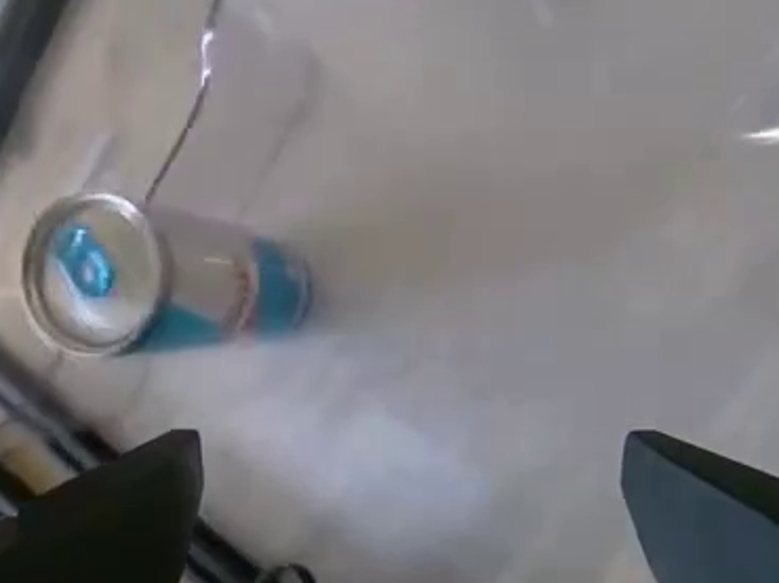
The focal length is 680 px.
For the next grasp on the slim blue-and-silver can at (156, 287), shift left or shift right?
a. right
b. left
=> b
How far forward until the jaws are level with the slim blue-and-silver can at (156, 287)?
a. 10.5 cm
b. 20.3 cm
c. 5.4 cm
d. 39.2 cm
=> a
